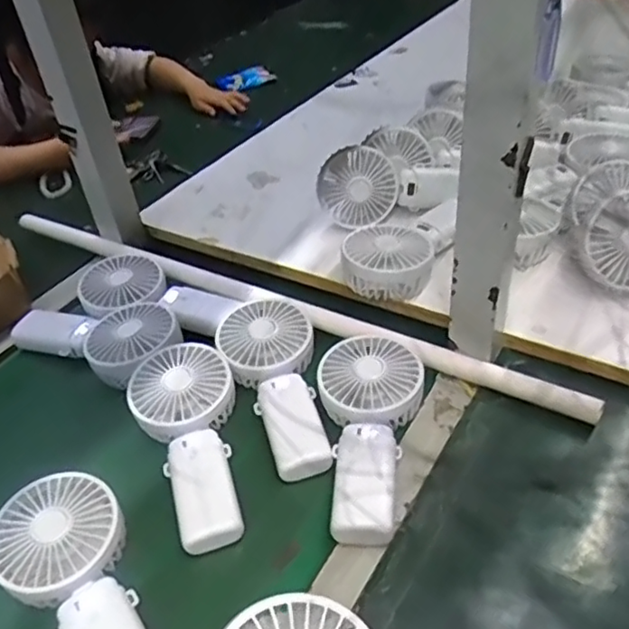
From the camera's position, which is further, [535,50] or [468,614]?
[468,614]

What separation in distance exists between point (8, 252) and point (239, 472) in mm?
383

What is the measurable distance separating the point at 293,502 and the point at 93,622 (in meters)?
0.154

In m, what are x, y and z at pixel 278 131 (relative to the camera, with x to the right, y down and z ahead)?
(-0.051, -0.261, 0.897)

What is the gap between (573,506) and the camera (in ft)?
1.487

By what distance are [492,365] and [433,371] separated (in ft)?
0.161

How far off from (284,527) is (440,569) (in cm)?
11.5

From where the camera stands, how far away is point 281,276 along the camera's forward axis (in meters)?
0.661

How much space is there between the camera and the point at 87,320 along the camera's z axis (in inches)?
24.33

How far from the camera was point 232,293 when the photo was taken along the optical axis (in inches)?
25.01

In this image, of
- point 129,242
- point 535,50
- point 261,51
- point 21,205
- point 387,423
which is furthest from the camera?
point 261,51

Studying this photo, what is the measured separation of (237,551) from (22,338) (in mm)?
323

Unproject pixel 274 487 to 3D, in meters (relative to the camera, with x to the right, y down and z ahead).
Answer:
(-0.031, 0.133, 0.484)

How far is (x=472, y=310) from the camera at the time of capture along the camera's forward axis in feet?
1.678

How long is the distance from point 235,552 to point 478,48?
1.245 feet

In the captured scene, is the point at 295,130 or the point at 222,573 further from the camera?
the point at 295,130

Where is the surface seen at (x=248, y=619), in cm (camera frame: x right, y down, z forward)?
(-3.0, 13.9, 28.7)

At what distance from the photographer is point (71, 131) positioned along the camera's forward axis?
0.641 meters

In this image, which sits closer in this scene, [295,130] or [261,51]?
[295,130]

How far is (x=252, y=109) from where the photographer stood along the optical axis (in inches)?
39.69

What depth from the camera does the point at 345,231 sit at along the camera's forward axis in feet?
2.241

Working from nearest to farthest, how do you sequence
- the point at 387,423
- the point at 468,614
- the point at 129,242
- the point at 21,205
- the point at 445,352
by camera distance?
the point at 468,614 < the point at 387,423 < the point at 445,352 < the point at 129,242 < the point at 21,205

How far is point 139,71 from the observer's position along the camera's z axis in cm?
108.5
